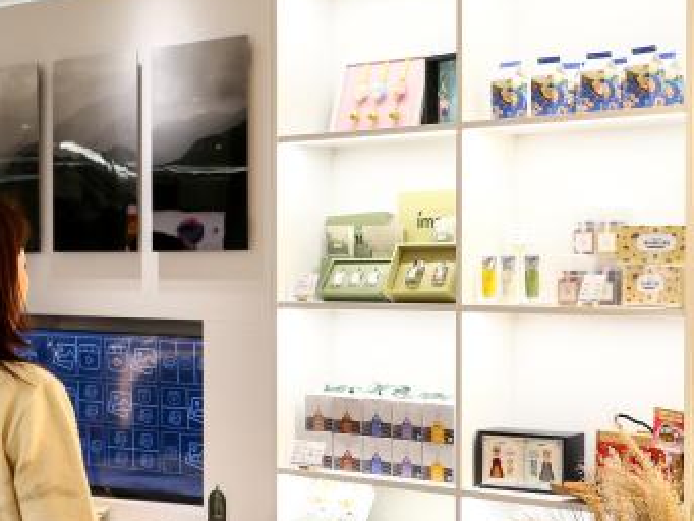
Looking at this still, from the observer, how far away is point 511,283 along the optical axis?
3.86 metres

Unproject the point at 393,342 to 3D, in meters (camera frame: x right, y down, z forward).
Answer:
(0.14, 0.24, 4.35)

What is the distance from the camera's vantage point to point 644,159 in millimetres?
3874

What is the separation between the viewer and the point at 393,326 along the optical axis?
14.3ft

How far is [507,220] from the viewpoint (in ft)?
13.3

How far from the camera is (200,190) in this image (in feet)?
14.6

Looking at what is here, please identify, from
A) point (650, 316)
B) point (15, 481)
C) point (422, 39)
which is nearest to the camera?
point (15, 481)

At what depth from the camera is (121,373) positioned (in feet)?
15.6

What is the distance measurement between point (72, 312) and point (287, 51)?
3.97ft

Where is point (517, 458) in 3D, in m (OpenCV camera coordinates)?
(0.43, 0.50, 3.78)

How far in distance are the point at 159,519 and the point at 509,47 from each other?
1822 millimetres

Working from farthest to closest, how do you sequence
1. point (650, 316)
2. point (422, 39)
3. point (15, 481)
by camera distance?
point (422, 39) > point (650, 316) > point (15, 481)

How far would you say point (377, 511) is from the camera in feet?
14.4

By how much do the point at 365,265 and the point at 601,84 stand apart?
0.89 m

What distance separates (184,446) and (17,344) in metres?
2.14

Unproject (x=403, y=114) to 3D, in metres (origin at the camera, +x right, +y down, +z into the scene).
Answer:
(0.15, -0.40, 4.08)

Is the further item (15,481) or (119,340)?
(119,340)

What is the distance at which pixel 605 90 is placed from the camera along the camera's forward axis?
3.65 meters

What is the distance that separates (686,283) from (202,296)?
1613 millimetres

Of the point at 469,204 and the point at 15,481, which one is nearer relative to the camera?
the point at 15,481

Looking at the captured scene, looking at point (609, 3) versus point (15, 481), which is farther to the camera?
point (609, 3)

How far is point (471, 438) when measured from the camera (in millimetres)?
3891

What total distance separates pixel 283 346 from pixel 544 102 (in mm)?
1089
